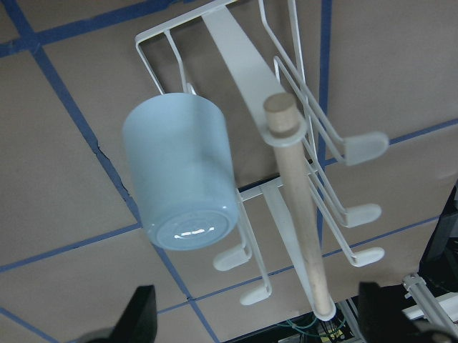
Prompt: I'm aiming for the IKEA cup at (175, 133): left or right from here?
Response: left

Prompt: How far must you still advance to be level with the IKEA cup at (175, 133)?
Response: 0.038 m

